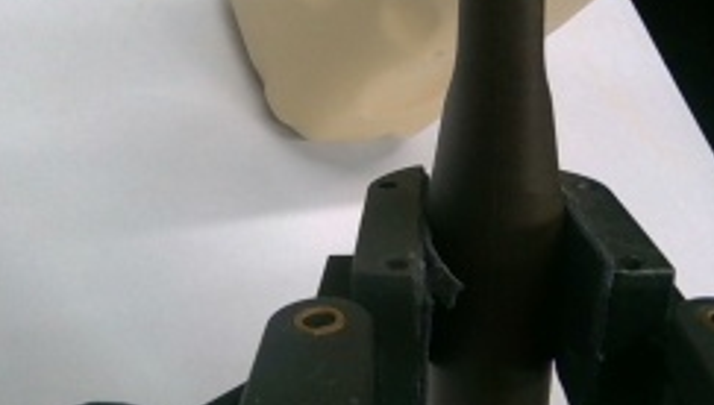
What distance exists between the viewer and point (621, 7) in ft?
1.763

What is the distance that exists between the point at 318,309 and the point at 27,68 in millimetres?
167

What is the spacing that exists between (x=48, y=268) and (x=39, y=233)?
10 millimetres

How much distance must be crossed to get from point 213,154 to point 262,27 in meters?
0.050

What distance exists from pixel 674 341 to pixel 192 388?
0.487 feet

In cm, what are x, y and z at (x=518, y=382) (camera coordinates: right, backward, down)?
(2.4, -9.0, 2.6)

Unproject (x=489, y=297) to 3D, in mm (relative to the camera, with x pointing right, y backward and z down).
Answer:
(18, -87, 13)

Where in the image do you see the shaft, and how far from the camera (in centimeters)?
[498,245], 8.6 centimeters

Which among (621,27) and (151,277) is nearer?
(151,277)

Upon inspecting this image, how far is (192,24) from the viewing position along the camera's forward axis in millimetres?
248

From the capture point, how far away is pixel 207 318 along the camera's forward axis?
7.83 inches

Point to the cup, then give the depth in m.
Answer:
[362,24], 0.200 m

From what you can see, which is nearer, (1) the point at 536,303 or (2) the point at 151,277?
(1) the point at 536,303

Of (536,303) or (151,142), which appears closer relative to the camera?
(536,303)

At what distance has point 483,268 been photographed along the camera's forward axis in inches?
3.40

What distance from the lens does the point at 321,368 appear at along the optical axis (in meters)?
0.065

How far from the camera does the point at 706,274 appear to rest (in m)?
0.411

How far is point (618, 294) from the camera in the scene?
7.3 centimetres

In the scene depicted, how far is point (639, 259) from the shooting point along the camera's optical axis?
0.075 m
